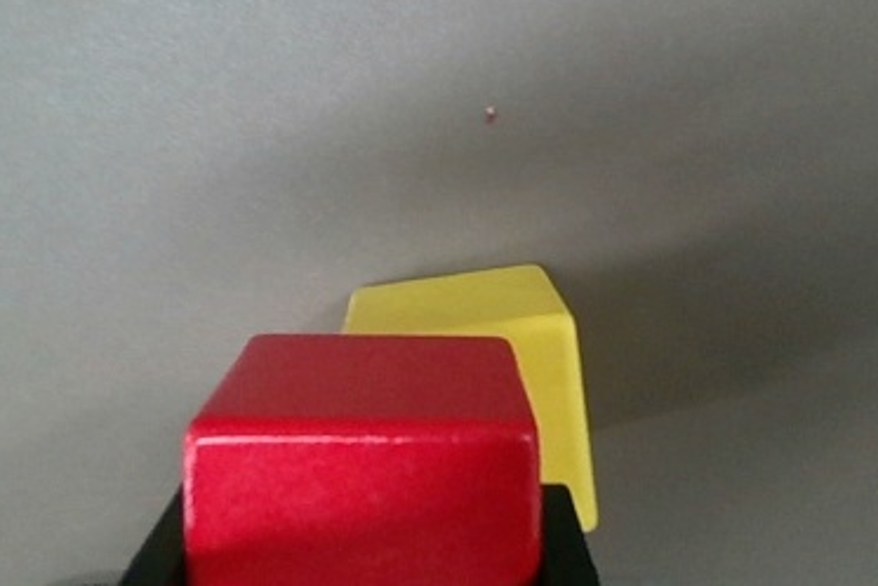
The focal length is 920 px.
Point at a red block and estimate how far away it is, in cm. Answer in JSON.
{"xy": [358, 467], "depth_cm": 12.9}
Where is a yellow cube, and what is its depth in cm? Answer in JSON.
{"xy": [514, 304], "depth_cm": 20.3}
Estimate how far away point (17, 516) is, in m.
0.242
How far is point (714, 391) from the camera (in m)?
0.242
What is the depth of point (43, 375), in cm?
23.7
